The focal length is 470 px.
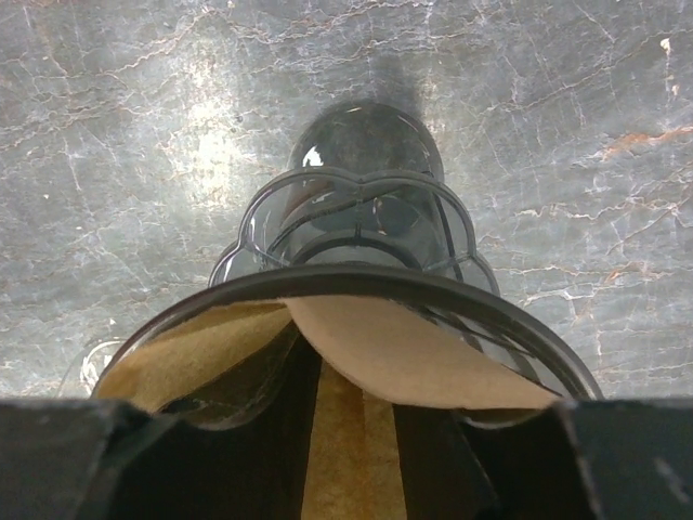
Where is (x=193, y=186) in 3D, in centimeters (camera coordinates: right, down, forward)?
(-9.3, -4.4, 28.6)

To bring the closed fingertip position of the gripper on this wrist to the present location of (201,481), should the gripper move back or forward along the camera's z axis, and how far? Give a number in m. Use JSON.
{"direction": "back", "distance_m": 0.099}

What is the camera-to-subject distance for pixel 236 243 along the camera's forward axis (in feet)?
0.950

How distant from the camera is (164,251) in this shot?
308mm

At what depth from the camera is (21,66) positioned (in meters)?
0.258

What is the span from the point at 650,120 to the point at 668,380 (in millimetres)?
200

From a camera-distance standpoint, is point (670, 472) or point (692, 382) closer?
point (670, 472)

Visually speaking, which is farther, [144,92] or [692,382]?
[692,382]

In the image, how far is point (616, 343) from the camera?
325mm

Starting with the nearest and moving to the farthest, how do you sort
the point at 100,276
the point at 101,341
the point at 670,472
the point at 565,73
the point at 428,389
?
the point at 670,472, the point at 428,389, the point at 565,73, the point at 100,276, the point at 101,341

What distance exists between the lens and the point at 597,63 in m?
0.242

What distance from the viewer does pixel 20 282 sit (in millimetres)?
325

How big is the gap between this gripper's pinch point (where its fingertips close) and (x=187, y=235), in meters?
0.187

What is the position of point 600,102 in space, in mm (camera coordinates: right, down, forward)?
(139, -86, 251)

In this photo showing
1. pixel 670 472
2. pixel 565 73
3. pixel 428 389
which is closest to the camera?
pixel 670 472

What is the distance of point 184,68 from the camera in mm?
254

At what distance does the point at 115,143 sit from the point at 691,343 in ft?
1.325

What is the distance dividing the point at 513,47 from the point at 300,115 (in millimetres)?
119

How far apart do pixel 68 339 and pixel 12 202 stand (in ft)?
0.354

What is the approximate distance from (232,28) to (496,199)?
0.578 ft

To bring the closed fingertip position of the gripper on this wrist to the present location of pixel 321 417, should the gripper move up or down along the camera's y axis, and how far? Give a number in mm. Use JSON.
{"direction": "down", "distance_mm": 24}

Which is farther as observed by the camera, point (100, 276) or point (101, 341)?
point (101, 341)

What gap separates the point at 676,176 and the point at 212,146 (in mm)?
272

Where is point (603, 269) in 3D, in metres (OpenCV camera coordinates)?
(0.167, 0.006, 0.299)

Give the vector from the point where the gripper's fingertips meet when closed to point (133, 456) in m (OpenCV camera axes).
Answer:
(-0.018, -0.003, -0.113)

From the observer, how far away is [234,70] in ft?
0.832

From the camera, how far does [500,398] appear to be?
77mm
